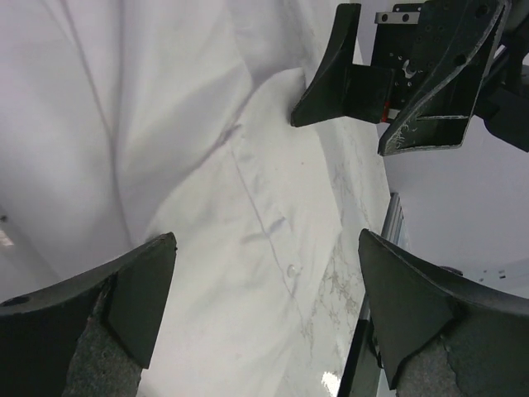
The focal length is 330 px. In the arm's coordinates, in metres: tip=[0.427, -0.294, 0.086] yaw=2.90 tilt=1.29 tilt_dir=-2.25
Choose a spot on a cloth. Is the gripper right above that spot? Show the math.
Cloth: pixel (145, 109)
Going straight down, the gripper lands at: (160, 244)
Offset right in the image ≈ -0.018 m
Offset up in the image ≈ 0.078 m
Image right, in the arm's axes = (cos(yaw), sin(yaw)) = (cos(2.90), sin(2.90)) = (-0.971, 0.239)
Image up, in the arm's axes = (-sin(yaw), cos(yaw)) = (-0.239, -0.971)
Move = offset right × image right + offset up × image up = -0.018 × (-0.971, 0.239) + 0.078 × (-0.239, -0.971) = (-0.001, -0.080) m
New position = tip + move = (0.427, -0.294) + (-0.001, -0.080) = (0.426, -0.374) m
Length of the move = √((-0.001)² + (-0.080)²) = 0.080 m
Lined up (within 0.02 m)? 0.080 ≥ 0.02, so no
